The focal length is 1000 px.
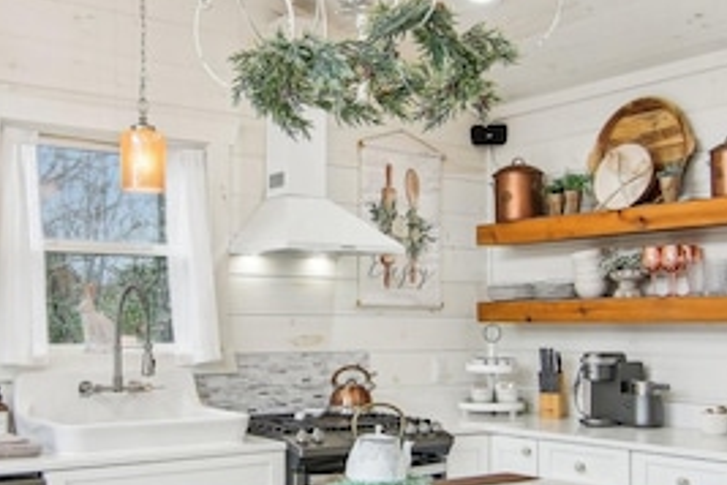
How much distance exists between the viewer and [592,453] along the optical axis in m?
3.95

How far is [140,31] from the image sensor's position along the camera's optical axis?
161 inches

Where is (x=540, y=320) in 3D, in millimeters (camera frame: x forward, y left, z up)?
(4689, -820, -364)

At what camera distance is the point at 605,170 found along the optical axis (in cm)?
451

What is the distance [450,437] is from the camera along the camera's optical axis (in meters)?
4.09

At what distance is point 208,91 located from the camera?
14.0ft

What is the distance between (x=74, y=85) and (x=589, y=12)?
2067 mm

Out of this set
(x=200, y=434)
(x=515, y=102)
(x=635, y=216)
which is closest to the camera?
(x=200, y=434)

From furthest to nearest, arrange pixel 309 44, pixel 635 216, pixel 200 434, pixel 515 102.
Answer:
pixel 515 102
pixel 635 216
pixel 200 434
pixel 309 44

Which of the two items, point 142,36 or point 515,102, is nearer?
point 142,36

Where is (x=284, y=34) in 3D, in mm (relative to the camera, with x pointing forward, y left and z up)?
(1992, 160, 415)

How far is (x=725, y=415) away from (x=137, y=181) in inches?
94.8

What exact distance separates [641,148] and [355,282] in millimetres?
1415

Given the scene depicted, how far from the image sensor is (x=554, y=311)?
460cm

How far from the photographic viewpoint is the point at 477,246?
17.0 feet

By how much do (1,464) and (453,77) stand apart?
78.1 inches

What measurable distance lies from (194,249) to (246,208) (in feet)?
1.17

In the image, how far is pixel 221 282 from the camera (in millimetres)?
4268

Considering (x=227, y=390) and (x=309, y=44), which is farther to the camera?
(x=227, y=390)

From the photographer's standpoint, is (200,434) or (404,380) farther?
(404,380)

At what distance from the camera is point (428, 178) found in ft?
16.5

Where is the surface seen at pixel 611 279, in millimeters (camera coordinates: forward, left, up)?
(4438, -1083, -164)

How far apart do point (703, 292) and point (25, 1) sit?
294 centimetres
